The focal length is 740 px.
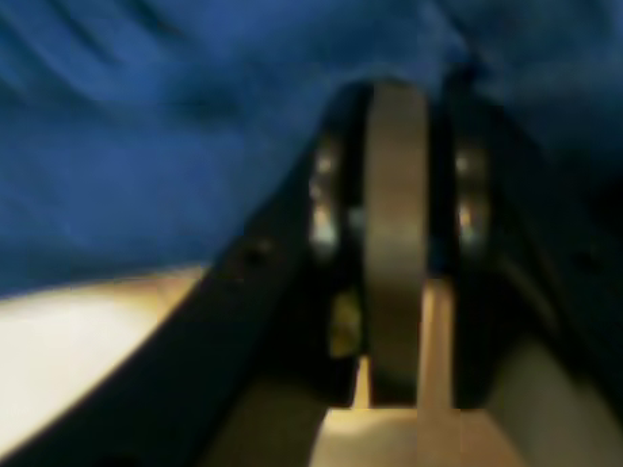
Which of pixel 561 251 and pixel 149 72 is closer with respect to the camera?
pixel 561 251

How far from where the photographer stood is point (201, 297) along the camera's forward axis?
0.081 m

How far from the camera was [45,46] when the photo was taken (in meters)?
0.164

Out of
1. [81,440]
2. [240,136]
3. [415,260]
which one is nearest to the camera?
[81,440]

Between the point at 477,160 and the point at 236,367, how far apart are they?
43mm

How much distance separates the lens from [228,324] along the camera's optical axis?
0.251 ft

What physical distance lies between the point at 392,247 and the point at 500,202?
0.048ft

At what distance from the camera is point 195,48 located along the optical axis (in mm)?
152

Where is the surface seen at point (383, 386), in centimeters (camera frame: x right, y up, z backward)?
(1.0, -2.0, -10.0)

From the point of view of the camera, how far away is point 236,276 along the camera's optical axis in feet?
0.275

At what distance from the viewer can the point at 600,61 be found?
12.1 centimetres

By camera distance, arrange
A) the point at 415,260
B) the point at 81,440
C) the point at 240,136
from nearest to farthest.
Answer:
the point at 81,440, the point at 415,260, the point at 240,136

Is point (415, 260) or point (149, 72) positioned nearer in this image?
point (415, 260)

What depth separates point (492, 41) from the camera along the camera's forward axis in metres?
0.127

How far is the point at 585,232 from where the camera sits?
0.083 metres

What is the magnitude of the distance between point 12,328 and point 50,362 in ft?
0.044

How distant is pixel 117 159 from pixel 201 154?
20 millimetres

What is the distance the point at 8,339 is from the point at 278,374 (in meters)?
0.154

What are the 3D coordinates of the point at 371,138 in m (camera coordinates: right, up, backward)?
(0.008, 0.012, -0.097)

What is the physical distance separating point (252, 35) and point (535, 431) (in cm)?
9.5

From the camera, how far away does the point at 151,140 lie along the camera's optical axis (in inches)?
6.52

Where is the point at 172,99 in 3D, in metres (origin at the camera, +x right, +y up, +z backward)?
(-0.028, 0.028, -0.161)
